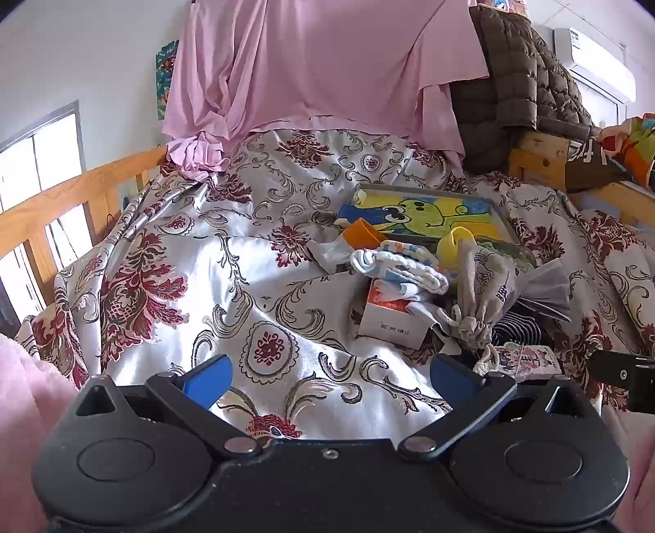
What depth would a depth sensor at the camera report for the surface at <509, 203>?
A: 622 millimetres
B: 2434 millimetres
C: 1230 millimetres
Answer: A
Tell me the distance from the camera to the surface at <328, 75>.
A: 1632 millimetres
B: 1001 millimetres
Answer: B
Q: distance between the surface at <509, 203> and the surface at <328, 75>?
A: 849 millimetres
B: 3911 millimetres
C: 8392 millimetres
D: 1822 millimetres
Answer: A
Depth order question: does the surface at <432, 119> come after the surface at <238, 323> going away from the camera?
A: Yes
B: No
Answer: A
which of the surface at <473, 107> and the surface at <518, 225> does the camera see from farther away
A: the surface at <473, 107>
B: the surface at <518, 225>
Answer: A
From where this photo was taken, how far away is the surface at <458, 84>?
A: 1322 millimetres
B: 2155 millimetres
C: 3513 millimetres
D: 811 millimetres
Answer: D
